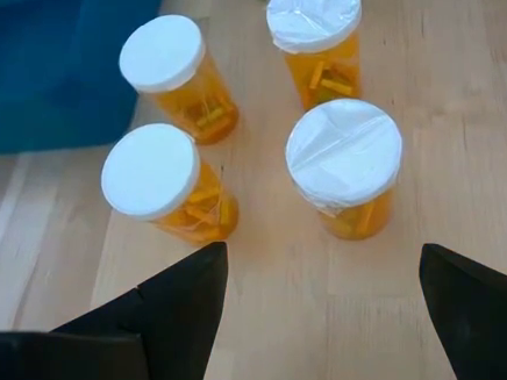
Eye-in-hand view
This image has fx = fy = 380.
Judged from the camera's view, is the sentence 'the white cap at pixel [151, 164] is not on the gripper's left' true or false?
false
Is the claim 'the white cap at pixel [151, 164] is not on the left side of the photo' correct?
no
